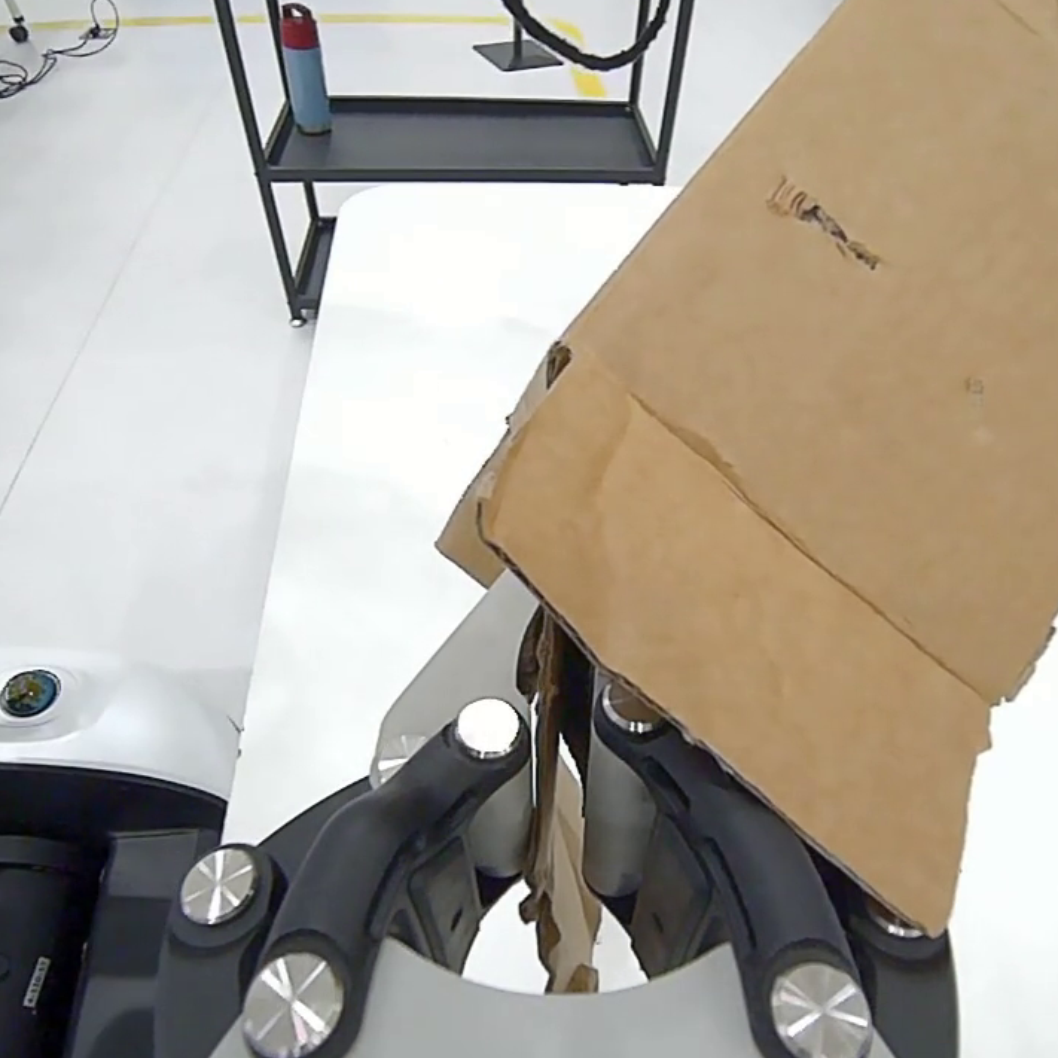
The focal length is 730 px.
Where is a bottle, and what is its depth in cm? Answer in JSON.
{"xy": [293, 24], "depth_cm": 119.2}
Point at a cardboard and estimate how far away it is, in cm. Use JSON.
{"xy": [823, 460], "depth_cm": 8.3}
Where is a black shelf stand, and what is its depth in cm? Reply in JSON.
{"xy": [380, 139], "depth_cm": 128.0}
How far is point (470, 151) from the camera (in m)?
1.28
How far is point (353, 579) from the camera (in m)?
0.35
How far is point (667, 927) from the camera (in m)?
0.08
